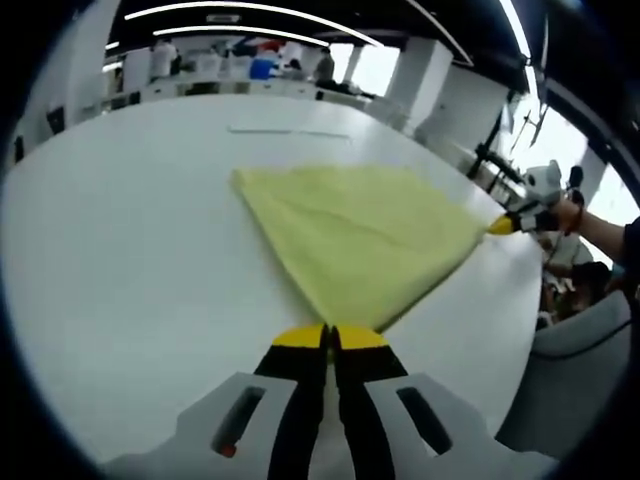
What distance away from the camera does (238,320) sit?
0.119 m

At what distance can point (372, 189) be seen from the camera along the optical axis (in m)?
0.295

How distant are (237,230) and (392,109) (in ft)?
8.916

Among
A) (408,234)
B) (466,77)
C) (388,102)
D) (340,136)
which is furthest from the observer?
(466,77)

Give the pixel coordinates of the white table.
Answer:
(130, 250)

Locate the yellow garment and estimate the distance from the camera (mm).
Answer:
[364, 246], 196 mm

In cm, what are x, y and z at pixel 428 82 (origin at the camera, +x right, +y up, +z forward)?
(202.5, 305.9, 310.9)

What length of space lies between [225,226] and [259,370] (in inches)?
5.50

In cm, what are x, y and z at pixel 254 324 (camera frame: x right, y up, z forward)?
(-4.6, -5.7, 12.0)

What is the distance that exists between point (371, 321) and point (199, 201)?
19.5 cm

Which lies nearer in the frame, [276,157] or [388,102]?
[276,157]

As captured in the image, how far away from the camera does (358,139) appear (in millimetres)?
507

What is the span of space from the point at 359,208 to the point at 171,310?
0.214 m

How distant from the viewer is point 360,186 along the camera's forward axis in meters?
0.292

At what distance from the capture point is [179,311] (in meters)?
0.107

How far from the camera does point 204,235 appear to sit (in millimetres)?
160

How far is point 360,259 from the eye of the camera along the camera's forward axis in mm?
182

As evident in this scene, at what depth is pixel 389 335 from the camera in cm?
13.8

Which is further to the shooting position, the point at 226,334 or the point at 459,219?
the point at 459,219
